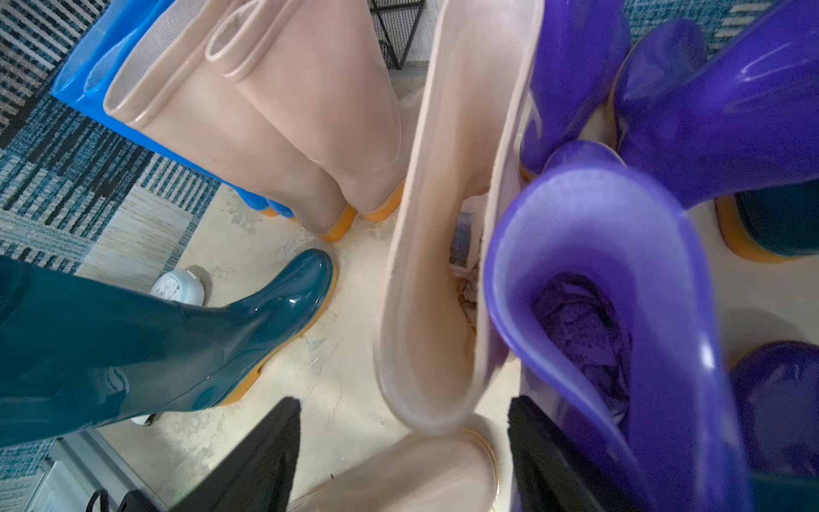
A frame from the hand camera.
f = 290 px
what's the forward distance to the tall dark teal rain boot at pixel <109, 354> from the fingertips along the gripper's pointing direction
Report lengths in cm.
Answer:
Approx. 11.4 centimetres.
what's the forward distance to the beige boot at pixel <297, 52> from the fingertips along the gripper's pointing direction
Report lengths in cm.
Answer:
Approx. 19.3 centimetres.
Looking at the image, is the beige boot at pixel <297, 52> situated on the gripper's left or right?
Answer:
Pretty sure it's left.
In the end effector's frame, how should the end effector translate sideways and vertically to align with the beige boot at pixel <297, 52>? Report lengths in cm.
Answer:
You'd move 8.3 centimetres to the left and 11.8 centimetres up.
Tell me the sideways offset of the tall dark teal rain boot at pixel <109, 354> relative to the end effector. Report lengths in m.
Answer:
That's 0.247 metres to the left.
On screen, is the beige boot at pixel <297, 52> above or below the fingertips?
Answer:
The beige boot at pixel <297, 52> appears above the fingertips in the frame.
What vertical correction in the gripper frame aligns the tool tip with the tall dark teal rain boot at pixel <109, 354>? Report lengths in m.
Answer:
You'd move 0.089 metres down.
